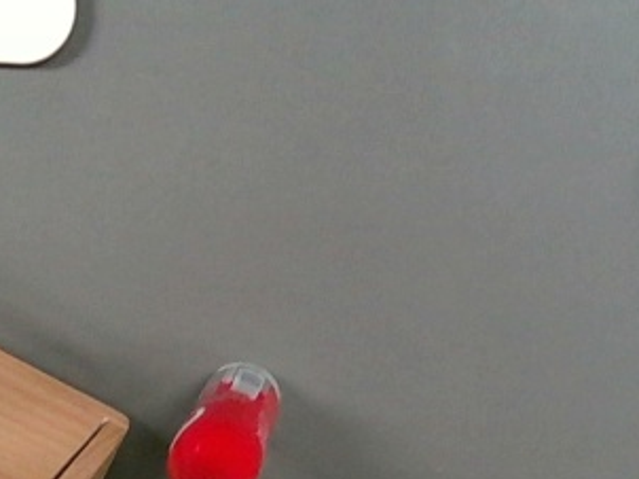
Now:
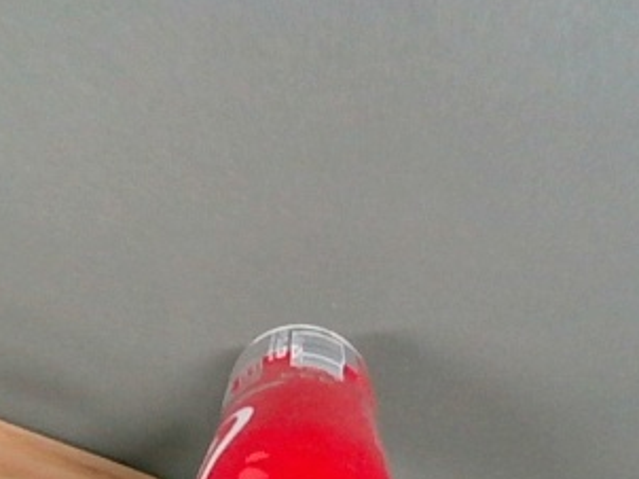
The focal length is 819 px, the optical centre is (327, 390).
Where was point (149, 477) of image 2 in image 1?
[119, 413]
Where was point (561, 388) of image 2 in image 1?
[387, 391]
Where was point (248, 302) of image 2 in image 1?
[194, 312]
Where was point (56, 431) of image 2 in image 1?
[63, 376]
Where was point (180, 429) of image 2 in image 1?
[143, 385]
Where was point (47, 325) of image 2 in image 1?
[66, 309]
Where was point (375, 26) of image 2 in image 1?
[288, 156]
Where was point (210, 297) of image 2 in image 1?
[170, 306]
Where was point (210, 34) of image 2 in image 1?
[186, 148]
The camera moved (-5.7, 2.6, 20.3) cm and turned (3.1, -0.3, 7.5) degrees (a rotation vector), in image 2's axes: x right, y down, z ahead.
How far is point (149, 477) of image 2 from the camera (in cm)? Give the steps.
Same point in image 1: (119, 413)
Lens distortion: small
Corrected for the turn = (119, 413) rotated by (-3.1, 0.3, -7.5) degrees = (130, 484)
Shift in x = 130 - 149 = -19 px
Pixels from centre = 130 - 327 = -197 px
Depth = (focal length × move right - pixels from centre × move ahead) / shift = (819 × (-5.7) - (-197) × 20.3) / (-19) = (-4668.3 - (-3999.1)) / (-19) = -669.2 / (-19) = 35.2 cm
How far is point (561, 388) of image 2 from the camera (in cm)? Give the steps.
Same point in image 1: (387, 391)
Lens distortion: small
Corrected for the turn = (387, 391) rotated by (-3.1, 0.3, -7.5) degrees = (394, 427)
Shift in x = 394 - 561 = -167 px
Pixels from centre = 394 - 327 = 67 px
Depth = (focal length × move right - pixels from centre × move ahead) / shift = (819 × (-5.7) - 67 × 20.3) / (-167) = (-4668.3 - 1360.1) / (-167) = -6028.4 / (-167) = 36.1 cm
